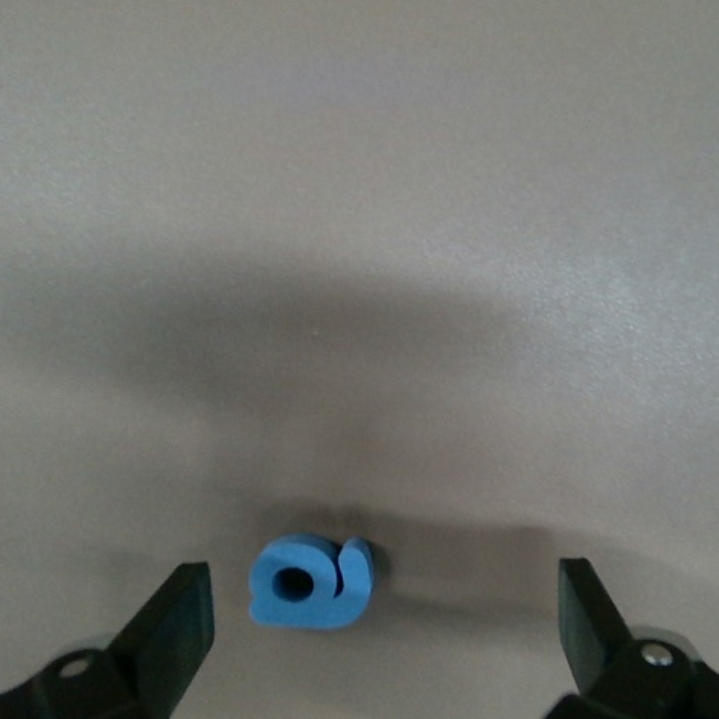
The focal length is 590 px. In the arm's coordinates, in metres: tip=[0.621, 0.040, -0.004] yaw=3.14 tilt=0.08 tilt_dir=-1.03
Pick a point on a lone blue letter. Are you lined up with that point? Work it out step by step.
Lone blue letter: pixel (309, 578)
Going straight down, the gripper lands at: (387, 566)
Gap right in the image: about -0.022 m
Gap up in the image: about -0.003 m
Image right, in the arm's axes = (cos(yaw), sin(yaw)) = (cos(3.14), sin(3.14)) = (-1.000, 0.002)
Image up, in the arm's axes = (-sin(yaw), cos(yaw)) = (-0.002, -1.000)
Move = gap right * image right + gap up * image up = -0.022 * (-1.000, 0.002) + (-0.003) * (-0.002, -1.000) = (0.022, 0.003) m
Target = tip + move = (0.621, 0.040) + (0.022, 0.003) = (0.643, 0.043) m
Length of the move = sqrt(0.022^2 + 0.003^2) = 0.022 m
Lined up (within 0.02 m)? 0.022 >= 0.02, so no
